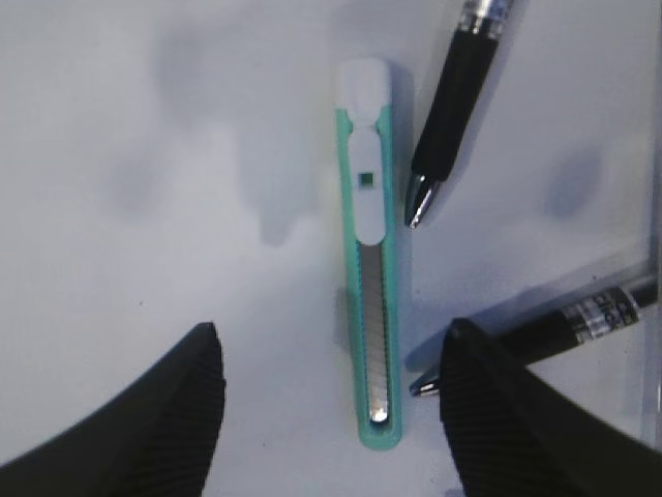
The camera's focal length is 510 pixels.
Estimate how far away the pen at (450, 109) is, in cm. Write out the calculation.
Actual span ≈ 1.0 cm
Opposite edges: (433, 104), (469, 116)
Span in pixels = √((469 − 433)² + (116 − 104)²) = 38 px
Depth = focal length × actual span ÷ span in pixels = 510 × 1.0 ÷ 38 = 13.4 cm
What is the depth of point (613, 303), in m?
0.153
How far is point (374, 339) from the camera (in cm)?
16.3
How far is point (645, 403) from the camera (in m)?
0.174
